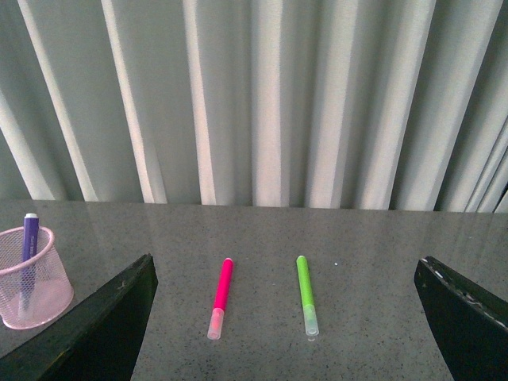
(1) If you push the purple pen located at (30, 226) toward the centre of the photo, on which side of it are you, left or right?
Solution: Left
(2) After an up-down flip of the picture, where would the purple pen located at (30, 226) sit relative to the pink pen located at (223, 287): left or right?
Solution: Left
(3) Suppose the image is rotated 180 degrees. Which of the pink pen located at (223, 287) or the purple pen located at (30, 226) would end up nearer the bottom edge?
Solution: The purple pen
